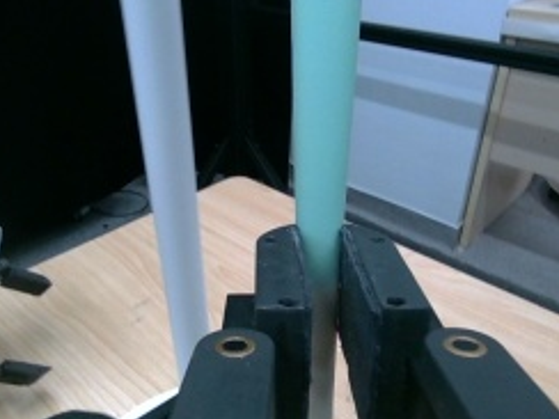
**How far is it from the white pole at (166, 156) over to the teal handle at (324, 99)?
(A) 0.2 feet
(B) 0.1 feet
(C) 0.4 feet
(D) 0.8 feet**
C

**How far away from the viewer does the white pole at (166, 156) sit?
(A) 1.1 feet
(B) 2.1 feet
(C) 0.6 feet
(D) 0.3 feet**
C

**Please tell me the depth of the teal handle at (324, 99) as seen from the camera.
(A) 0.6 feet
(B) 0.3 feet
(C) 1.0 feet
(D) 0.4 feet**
B

